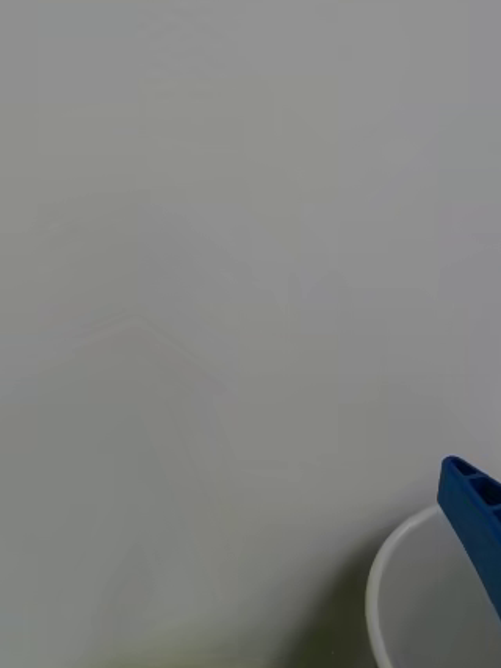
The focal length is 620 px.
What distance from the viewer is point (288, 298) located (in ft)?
0.989

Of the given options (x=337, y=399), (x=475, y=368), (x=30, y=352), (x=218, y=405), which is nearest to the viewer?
(x=30, y=352)

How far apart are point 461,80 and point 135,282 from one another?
0.707ft

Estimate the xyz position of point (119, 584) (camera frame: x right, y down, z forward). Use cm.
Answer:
(-5.7, 10.9, 27.0)

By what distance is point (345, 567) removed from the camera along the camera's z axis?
1.214 ft

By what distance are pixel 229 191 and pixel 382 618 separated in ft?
0.756

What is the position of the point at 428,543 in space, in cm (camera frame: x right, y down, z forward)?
(10.8, 12.8, 38.8)

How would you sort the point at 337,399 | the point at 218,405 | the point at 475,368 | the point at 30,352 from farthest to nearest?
1. the point at 475,368
2. the point at 337,399
3. the point at 218,405
4. the point at 30,352

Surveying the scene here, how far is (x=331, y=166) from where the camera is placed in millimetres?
298

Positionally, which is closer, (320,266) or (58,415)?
(58,415)

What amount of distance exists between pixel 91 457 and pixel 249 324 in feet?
0.306

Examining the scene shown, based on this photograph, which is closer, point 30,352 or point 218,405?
point 30,352

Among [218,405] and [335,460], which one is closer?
[218,405]

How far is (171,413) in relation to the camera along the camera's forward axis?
27.4cm

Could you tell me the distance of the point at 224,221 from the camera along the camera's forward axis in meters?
0.270

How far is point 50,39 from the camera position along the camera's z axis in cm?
21.3

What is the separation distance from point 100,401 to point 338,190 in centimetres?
15.3

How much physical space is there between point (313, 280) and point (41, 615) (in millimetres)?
192

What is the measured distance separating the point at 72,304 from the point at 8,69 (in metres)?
0.088

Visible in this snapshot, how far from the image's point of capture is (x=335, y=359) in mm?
328

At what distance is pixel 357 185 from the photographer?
31.0 centimetres

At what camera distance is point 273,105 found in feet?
0.892

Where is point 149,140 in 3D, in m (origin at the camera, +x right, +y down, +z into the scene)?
(-0.041, -0.078, 0.242)
